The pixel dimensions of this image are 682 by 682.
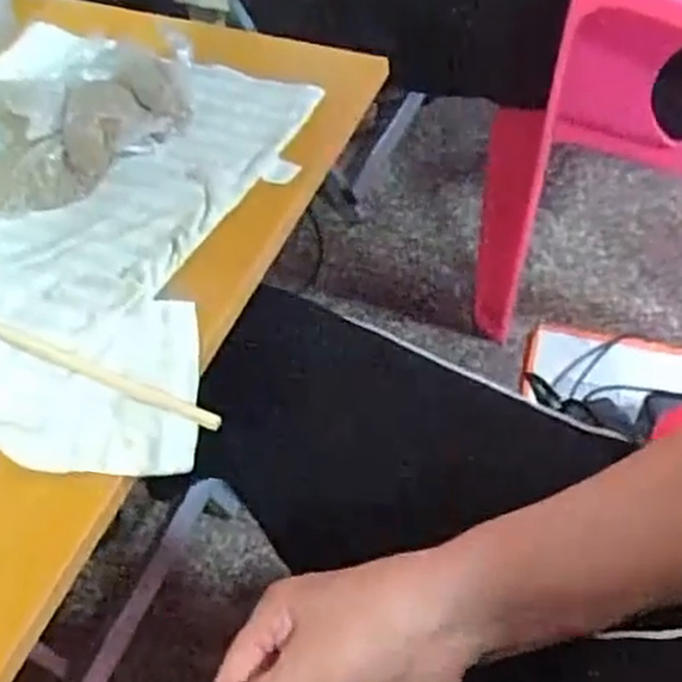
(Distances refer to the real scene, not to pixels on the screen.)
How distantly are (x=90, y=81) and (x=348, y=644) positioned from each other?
0.398 metres

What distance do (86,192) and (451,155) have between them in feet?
2.545

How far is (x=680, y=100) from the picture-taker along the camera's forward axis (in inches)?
30.04

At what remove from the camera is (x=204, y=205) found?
1.662 feet

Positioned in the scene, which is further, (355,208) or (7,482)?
(355,208)

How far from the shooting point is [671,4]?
2.061 ft

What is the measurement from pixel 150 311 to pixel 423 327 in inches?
25.26

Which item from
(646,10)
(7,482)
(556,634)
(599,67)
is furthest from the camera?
(599,67)

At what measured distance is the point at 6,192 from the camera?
1.743ft

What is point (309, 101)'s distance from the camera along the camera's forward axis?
0.569 m

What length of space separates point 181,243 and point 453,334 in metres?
0.621

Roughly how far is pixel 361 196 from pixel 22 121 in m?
0.679

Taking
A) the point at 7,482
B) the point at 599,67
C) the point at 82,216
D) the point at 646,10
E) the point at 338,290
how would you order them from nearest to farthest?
the point at 7,482 → the point at 82,216 → the point at 646,10 → the point at 599,67 → the point at 338,290

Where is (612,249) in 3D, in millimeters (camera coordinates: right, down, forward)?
(361, -122, 1129)

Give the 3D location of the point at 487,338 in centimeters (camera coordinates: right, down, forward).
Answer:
(18.7, -0.4, 108.2)

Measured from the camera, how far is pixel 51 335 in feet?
1.534

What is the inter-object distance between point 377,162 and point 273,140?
653 mm

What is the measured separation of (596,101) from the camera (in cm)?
77.2

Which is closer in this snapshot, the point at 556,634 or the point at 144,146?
the point at 556,634

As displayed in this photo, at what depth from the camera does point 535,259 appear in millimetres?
1127

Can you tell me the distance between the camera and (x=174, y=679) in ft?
2.700

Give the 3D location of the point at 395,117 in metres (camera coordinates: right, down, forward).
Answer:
(0.076, -0.313, 1.168)

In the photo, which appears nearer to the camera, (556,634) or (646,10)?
(556,634)
